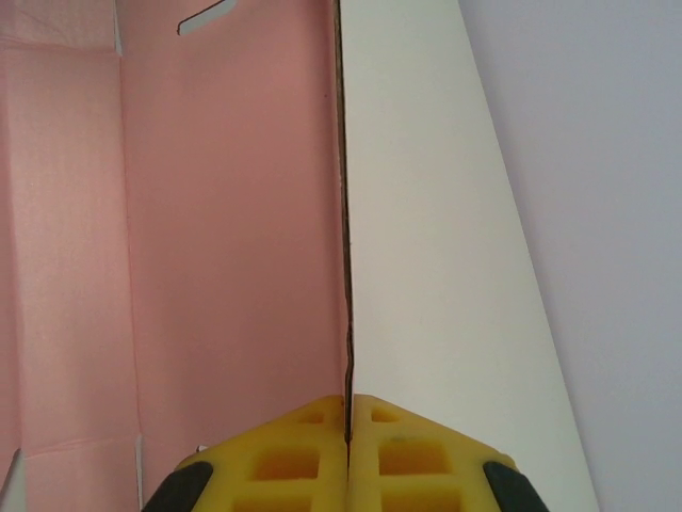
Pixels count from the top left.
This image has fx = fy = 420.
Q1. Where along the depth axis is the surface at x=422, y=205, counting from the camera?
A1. 35.9 centimetres

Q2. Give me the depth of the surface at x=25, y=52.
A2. 15.9 centimetres

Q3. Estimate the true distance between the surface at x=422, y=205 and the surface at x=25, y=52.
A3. 27.9 centimetres

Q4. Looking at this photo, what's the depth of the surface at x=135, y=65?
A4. 17.0 centimetres

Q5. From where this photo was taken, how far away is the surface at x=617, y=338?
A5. 47.7 centimetres

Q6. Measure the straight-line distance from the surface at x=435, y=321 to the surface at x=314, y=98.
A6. 24.5 centimetres

